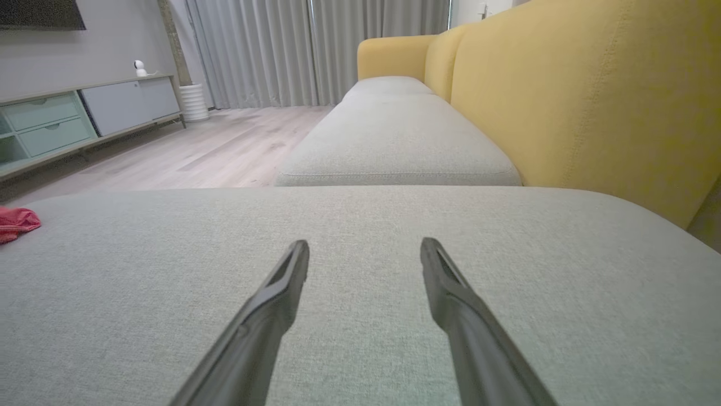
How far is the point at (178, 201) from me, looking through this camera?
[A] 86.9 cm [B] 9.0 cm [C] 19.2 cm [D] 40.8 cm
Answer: D
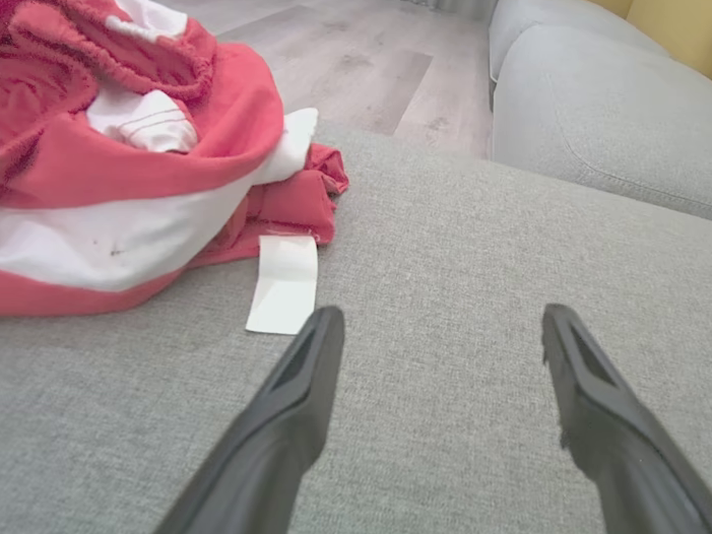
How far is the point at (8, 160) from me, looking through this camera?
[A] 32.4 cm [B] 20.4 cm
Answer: B
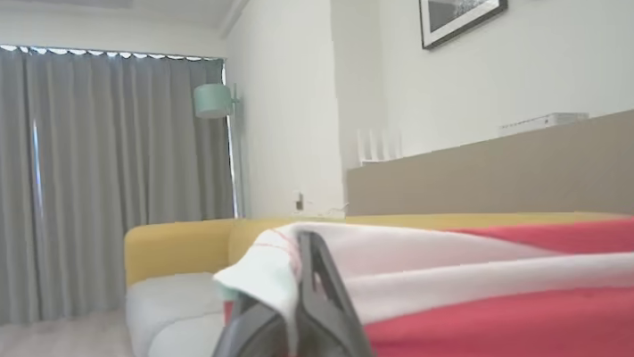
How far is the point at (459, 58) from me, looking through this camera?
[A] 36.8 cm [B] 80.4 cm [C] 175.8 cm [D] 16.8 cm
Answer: C
